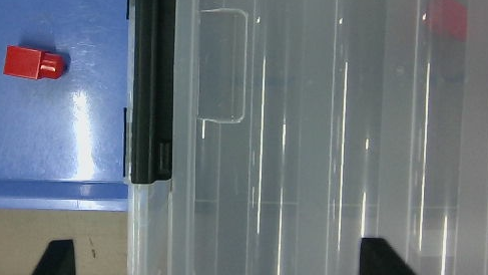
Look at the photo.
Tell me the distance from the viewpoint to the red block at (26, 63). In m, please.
The red block at (26, 63) sits about 0.486 m away.
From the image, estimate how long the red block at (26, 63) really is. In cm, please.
About 6.0 cm, I think.
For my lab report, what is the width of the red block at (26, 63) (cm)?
Probably around 3.2 cm.
